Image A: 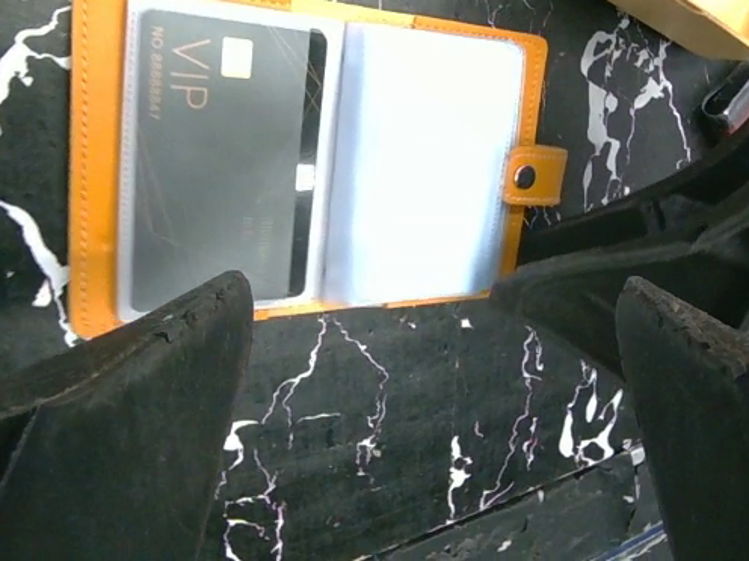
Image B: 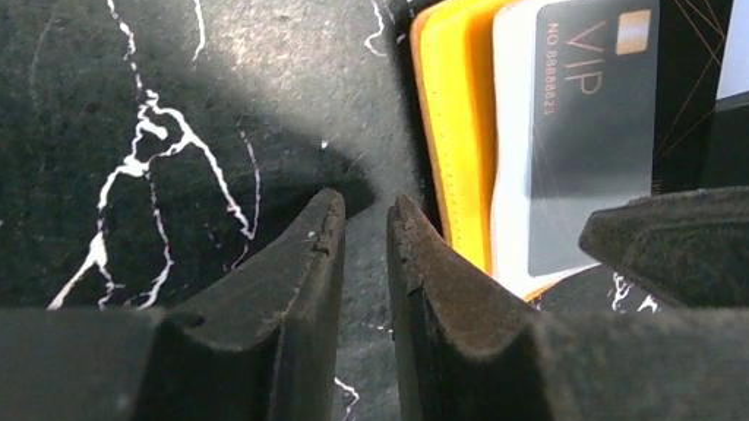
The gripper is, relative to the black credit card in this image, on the left.
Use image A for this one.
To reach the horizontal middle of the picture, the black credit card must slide right.
